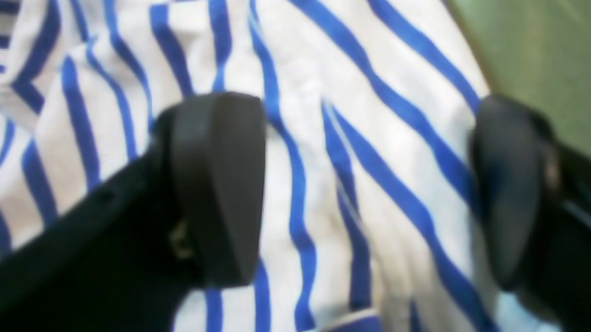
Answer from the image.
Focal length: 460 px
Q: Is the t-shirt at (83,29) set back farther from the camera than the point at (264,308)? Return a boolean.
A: true
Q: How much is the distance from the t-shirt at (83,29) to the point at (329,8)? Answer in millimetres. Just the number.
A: 101
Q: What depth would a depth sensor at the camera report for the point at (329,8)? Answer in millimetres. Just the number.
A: 140
